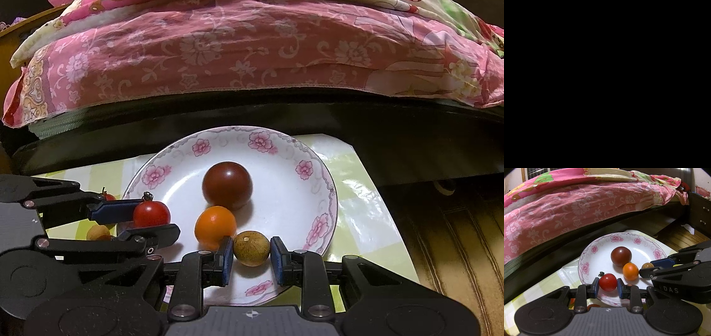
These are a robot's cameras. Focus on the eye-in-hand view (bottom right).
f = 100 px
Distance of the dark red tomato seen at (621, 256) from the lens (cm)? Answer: approx. 18.2 centimeters
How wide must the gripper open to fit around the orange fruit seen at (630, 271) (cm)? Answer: approx. 3.0 centimeters
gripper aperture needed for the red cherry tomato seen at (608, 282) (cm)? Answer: approx. 2.8 centimeters
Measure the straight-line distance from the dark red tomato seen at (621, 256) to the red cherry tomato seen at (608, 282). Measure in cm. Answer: approx. 6.2 centimeters
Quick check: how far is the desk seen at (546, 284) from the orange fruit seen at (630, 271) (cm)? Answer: approx. 18.1 centimeters
